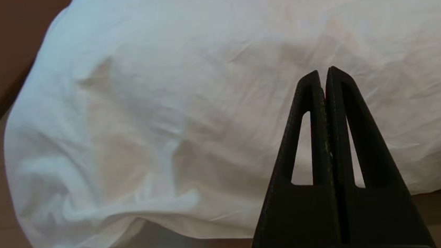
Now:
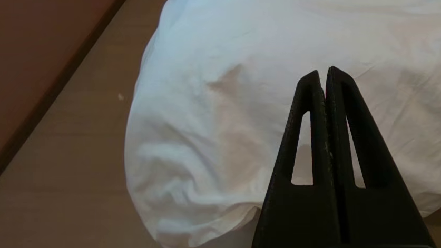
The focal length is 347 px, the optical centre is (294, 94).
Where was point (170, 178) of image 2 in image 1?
[51, 195]
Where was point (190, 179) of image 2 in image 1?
[67, 193]
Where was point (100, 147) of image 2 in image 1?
hidden
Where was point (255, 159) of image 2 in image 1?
[141, 164]
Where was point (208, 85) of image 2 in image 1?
[78, 83]
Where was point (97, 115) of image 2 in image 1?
hidden
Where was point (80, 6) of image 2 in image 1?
[20, 32]
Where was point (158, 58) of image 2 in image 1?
[36, 62]
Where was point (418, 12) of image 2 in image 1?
out of view
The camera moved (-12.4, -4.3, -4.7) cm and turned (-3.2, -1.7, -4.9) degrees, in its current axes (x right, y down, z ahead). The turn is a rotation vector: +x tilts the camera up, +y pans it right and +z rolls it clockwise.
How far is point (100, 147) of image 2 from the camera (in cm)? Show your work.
Same point in image 1: hidden, so can't triangulate
Depth by eye: about 105.6 cm
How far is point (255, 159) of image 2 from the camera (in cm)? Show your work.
Same point in image 1: (141, 164)
Lens distortion: small
Without the rotation = (141, 164) rotated by (3.2, 1.7, 4.9) degrees = (150, 131)
Shift in x = 150 - 255 = -105 px
Pixels from centre = 150 - 294 = -144 px
Depth = (focal length * move right - pixels from centre * move ahead) / shift = (347 * (-12.4) - (-144) * (-4.7)) / (-105) = (-4302.8 - 676.8) / (-105) = -4979.6 / (-105) = 47.4 cm
